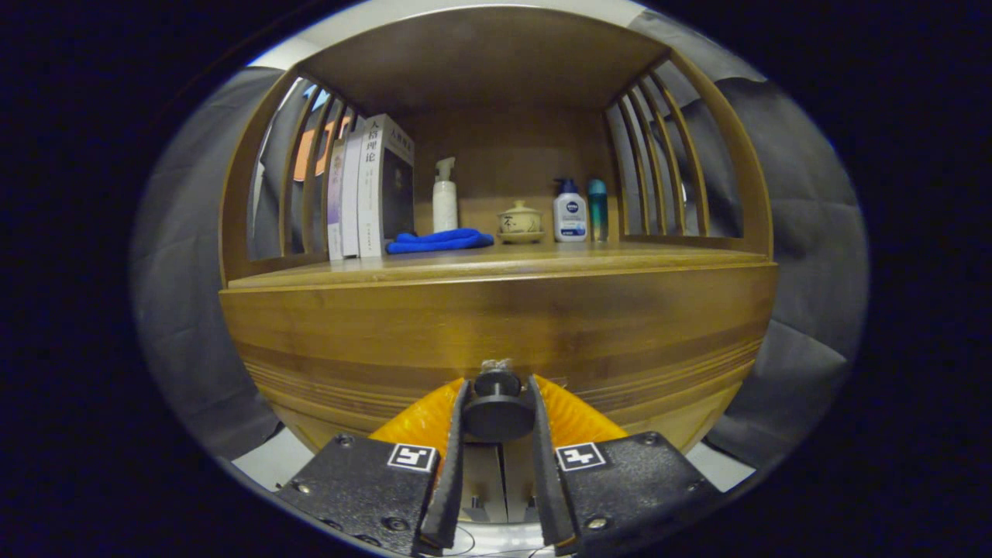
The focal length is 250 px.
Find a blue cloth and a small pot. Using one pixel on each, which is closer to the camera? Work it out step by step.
Blue cloth: pixel (456, 239), depth ≈ 33.1 cm
Small pot: pixel (521, 218), depth ≈ 38.9 cm
Comparison: 33.1 < 38.9
Closer to the camera: blue cloth
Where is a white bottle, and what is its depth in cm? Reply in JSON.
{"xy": [446, 194], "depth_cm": 41.1}
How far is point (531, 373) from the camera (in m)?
0.14
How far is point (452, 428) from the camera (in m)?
0.08
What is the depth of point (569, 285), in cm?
12.7
